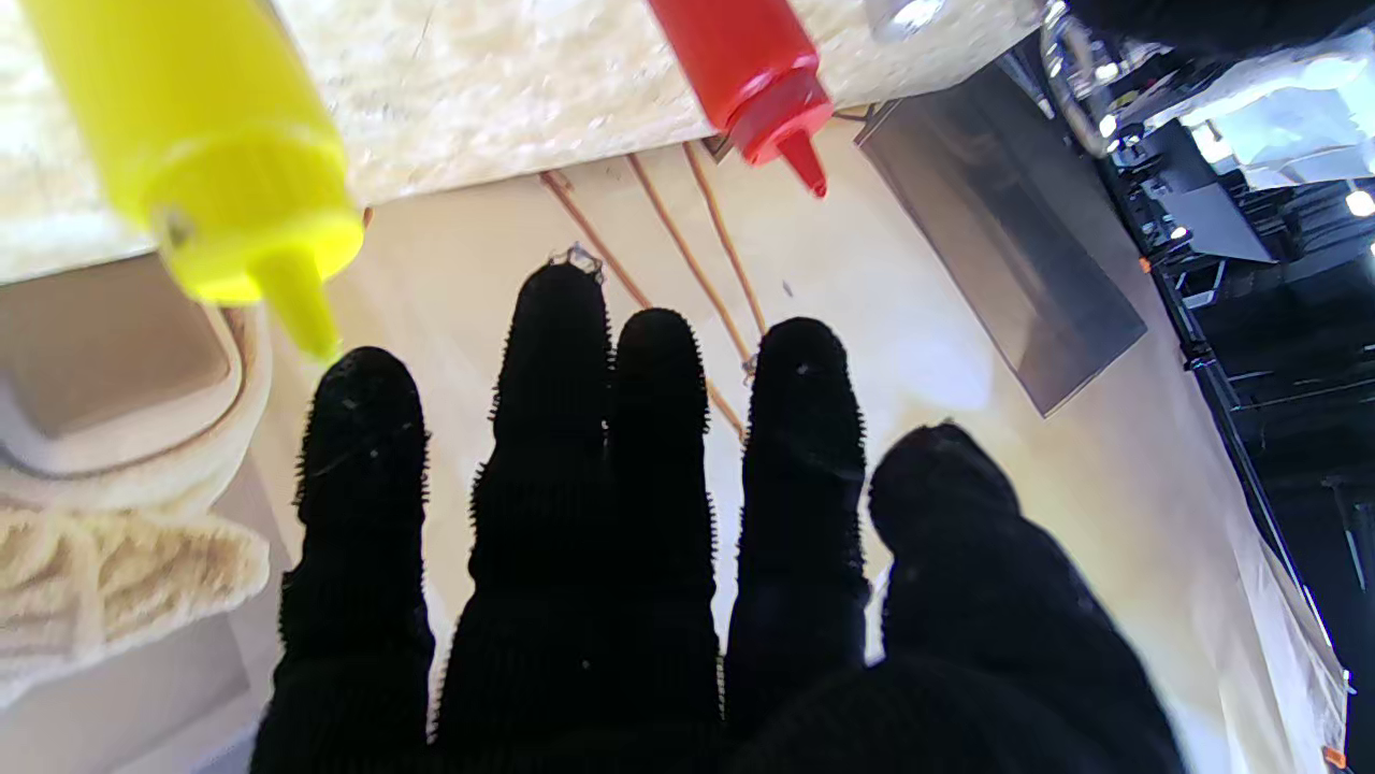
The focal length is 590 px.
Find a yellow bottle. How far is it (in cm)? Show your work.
Position in the image: (205, 140)
Opposite edges: (114, 208), (329, 109)
Span in the image = sqrt((329 - 114)^2 + (208 - 109)^2) = 237 px
Physical span ≈ 4.5 cm
Depth = focal length * physical span / span in the image = 590 * 4.5 / 237 = 11.2 cm
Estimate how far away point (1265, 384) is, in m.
4.151
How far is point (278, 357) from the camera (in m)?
0.337
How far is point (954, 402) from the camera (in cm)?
61.0
